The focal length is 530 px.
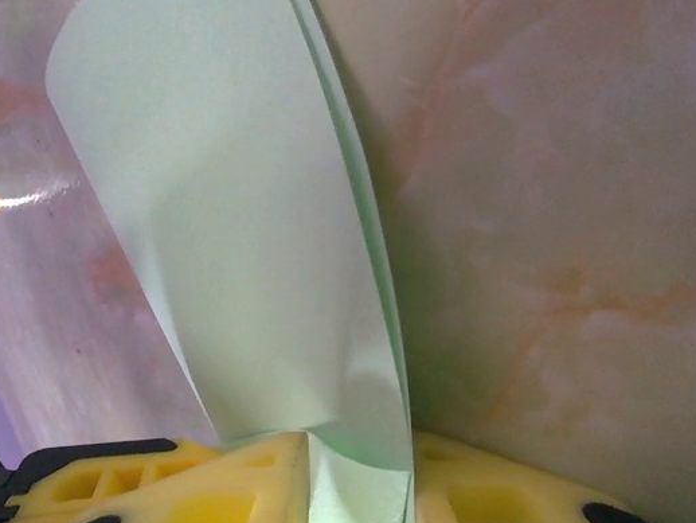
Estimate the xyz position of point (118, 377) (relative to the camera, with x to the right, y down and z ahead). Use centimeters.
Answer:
(-9.2, 4.6, 20.9)

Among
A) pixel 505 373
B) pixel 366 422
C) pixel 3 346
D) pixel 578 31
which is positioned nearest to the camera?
pixel 578 31

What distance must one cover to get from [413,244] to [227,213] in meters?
0.044

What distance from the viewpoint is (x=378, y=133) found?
7.5 cm

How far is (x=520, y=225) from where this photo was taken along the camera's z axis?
64 millimetres

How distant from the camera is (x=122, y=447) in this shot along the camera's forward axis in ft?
0.463

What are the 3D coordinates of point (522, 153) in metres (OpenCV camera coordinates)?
(0.020, -0.013, 0.061)

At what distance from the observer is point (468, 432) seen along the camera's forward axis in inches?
3.23

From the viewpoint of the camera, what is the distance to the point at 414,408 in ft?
0.293

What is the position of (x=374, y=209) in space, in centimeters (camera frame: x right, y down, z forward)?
(0.4, -0.8, 7.9)

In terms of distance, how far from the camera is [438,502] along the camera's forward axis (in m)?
0.066

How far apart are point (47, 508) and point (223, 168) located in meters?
0.088

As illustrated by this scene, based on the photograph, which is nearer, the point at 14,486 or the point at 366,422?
the point at 366,422

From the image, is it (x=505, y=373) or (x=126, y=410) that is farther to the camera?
(x=126, y=410)

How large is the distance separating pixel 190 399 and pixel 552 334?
126 mm

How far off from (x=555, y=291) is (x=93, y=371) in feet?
0.747

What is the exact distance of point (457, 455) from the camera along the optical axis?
0.079m

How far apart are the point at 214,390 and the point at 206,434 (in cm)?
3.1

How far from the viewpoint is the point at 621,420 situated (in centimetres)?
6.4

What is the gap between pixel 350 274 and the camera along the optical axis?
85 millimetres

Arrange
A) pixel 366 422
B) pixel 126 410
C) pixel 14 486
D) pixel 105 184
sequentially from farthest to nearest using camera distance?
pixel 126 410, pixel 105 184, pixel 14 486, pixel 366 422

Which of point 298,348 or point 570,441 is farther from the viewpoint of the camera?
point 298,348

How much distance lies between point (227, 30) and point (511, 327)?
0.066m
